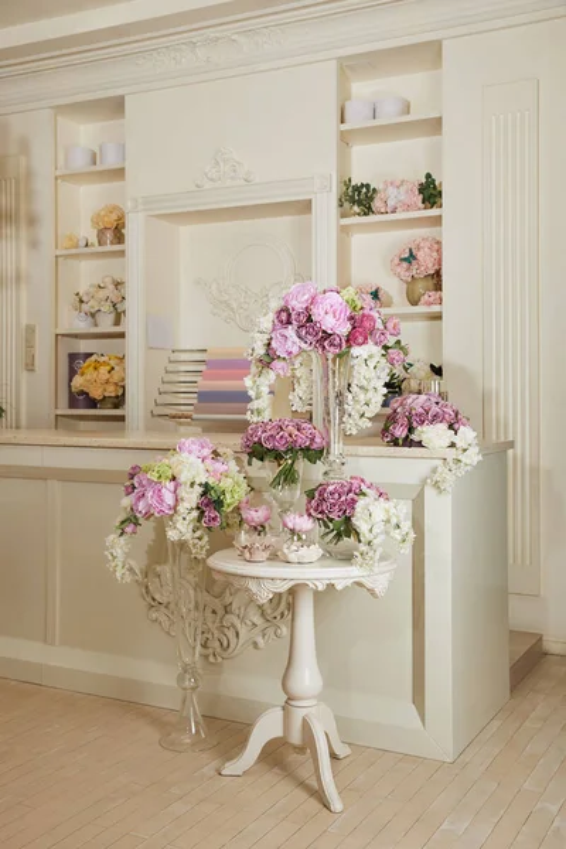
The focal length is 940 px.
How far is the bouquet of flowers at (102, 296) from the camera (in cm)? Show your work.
Opposite edges: (73, 296), (125, 296)
True span ≈ 31.3 cm
Span in the image = 125 - 73 = 52 px
Depth = focal length * true span / span in the image = 940 * 31.3 / 52 = 565.8 cm
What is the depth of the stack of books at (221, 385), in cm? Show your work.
Opposite edges: (218, 349), (218, 421)
True span ≈ 33.4 cm
Span in the image = 421 - 349 = 72 px
Depth = focal length * true span / span in the image = 940 * 33.4 / 72 = 436.1 cm
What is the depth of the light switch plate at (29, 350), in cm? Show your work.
Opposite edges: (30, 323), (29, 372)
True span ≈ 30.1 cm
Span in the image = sqrt((30 - 29)^2 + (372 - 323)^2) = 49 px
Depth = focal length * true span / span in the image = 940 * 30.1 / 49 = 577.4 cm
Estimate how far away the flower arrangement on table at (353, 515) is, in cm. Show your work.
Opposite edges: (307, 514), (409, 514)
True span ≈ 27.9 cm
Span in the image = 409 - 307 = 102 px
Depth = focal length * true span / span in the image = 940 * 27.9 / 102 = 257.1 cm
